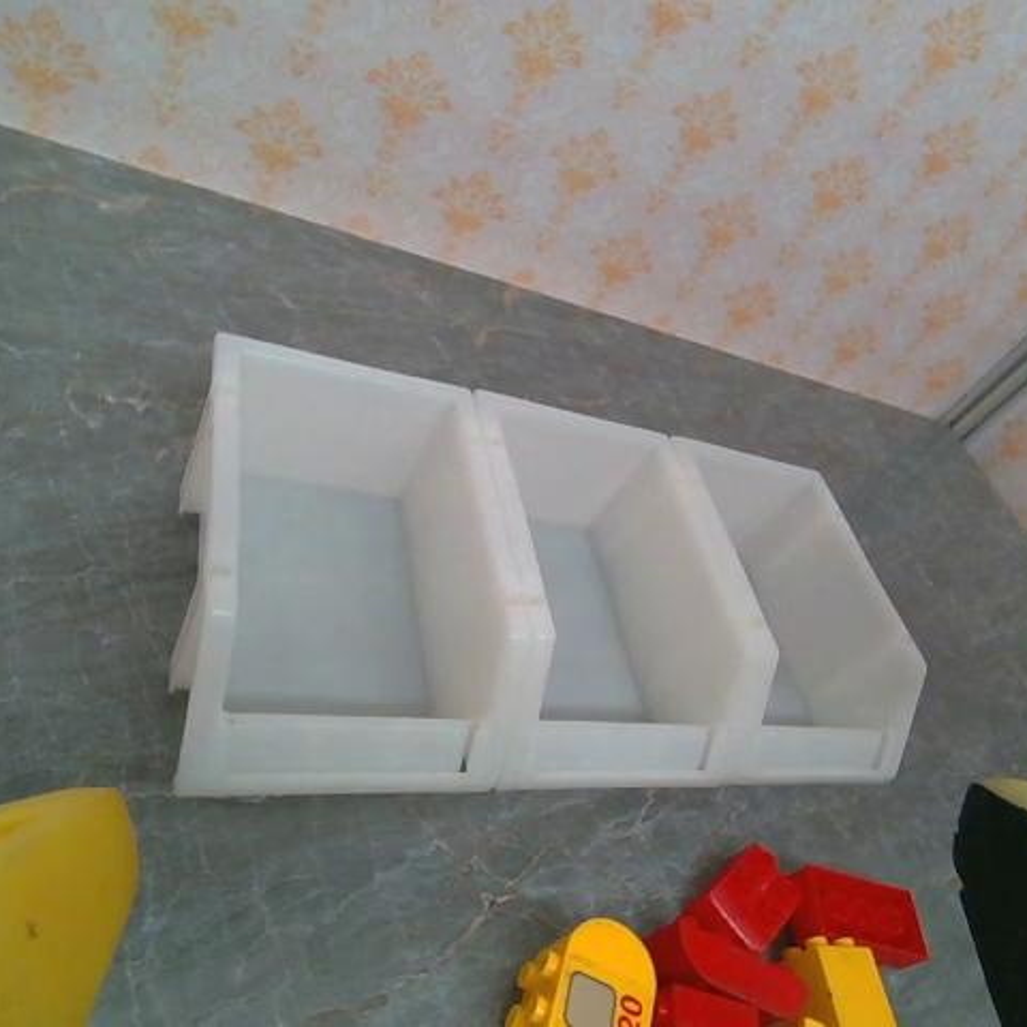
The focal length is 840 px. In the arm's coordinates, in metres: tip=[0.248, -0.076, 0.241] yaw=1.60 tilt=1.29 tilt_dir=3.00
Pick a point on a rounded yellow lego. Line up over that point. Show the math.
Rounded yellow lego: at (593, 978)
Where the gripper would land: below the picture
Error right in the picture ~ 0.130 m
Error up in the picture ~ 0.054 m
Picture right, in the arm's axes = (cos(yaw), sin(yaw)) = (cos(1.60), sin(1.60)) = (-0.029, 1.000)
Picture up, in the arm's axes = (-sin(yaw), cos(yaw)) = (-1.000, -0.029)
Move = error right * picture right + error up * picture up = 0.130 * (-0.029, 1.000) + 0.054 * (-1.000, -0.029) = (-0.058, 0.128) m
New position = tip + move = (0.248, -0.076) + (-0.058, 0.128) = (0.190, 0.052) m
Distance to move = sqrt((-0.058)**2 + 0.128**2) = 0.141 m
Lined up to begin with (within 0.02 m)? 0.141 >= 0.02, so no
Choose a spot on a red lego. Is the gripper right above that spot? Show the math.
Red lego: at (865, 910)
Where the gripper would land: below the picture
Error right in the picture ~ 0.284 m
Error up in the picture ~ 0.106 m
Picture right, in the arm's axes = (cos(yaw), sin(yaw)) = (cos(1.60), sin(1.60)) = (-0.029, 1.000)
Picture up, in the arm's axes = (-sin(yaw), cos(yaw)) = (-1.000, -0.029)
Move = error right * picture right + error up * picture up = 0.284 * (-0.029, 1.000) + 0.106 * (-1.000, -0.029) = (-0.114, 0.281) m
New position = tip + move = (0.248, -0.076) + (-0.114, 0.281) = (0.134, 0.205) m
Distance to move = sqrt((-0.114)**2 + 0.281**2) = 0.303 m
Lined up (within 0.02 m)? 0.303 >= 0.02, so no
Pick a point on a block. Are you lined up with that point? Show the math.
Block: at (841, 974)
Where the gripper would land: below the picture
Error right in the picture ~ 0.251 m
Error up in the picture ~ 0.072 m
Picture right, in the arm's axes = (cos(yaw), sin(yaw)) = (cos(1.60), sin(1.60)) = (-0.029, 1.000)
Picture up, in the arm's axes = (-sin(yaw), cos(yaw)) = (-1.000, -0.029)
Move = error right * picture right + error up * picture up = 0.251 * (-0.029, 1.000) + 0.072 * (-1.000, -0.029) = (-0.079, 0.249) m
New position = tip + move = (0.248, -0.076) + (-0.079, 0.249) = (0.169, 0.173) m
Distance to move = sqrt((-0.079)**2 + 0.249**2) = 0.261 m
Lined up (within 0.02 m)? 0.261 >= 0.02, so no
